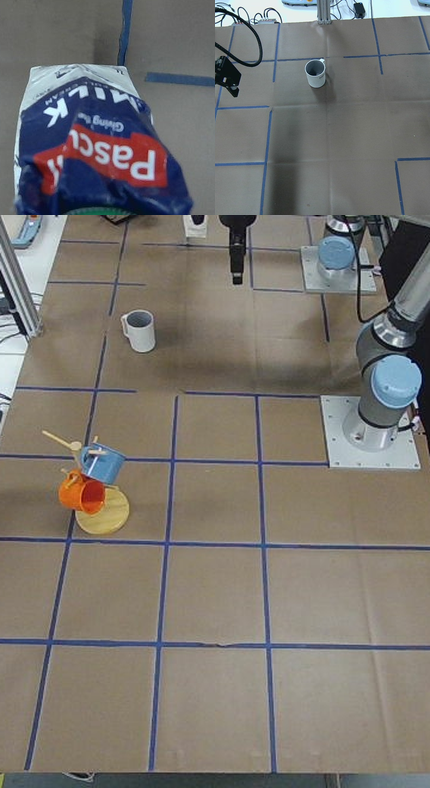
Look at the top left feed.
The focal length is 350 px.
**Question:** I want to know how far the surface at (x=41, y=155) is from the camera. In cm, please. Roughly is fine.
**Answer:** approx. 13 cm

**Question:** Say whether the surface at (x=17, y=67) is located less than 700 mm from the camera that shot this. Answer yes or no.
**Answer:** yes

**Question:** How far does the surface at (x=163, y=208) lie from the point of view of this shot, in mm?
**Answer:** approx. 120 mm

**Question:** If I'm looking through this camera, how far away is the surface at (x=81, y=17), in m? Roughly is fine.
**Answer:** approx. 0.35 m

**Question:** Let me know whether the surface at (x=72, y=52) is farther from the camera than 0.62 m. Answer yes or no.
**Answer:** no

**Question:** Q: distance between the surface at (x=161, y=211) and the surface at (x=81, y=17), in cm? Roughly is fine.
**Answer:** approx. 27 cm

